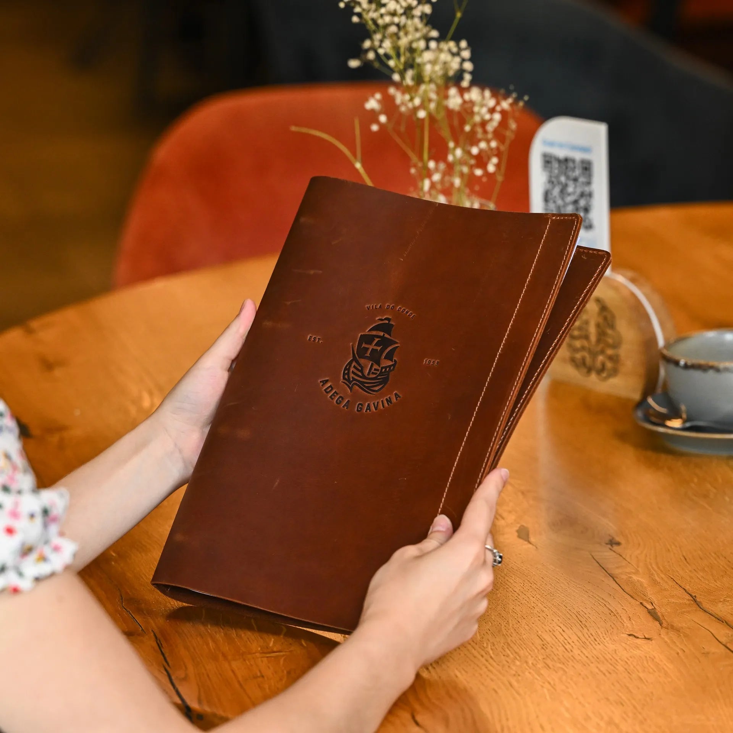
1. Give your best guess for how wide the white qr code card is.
0.067 metres
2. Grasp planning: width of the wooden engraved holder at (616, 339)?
0.099 metres
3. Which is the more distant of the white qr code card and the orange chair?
the orange chair
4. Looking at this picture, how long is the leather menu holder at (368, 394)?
0.325 metres
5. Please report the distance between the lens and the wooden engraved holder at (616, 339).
1.159 metres
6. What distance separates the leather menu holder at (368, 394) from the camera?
0.942 metres
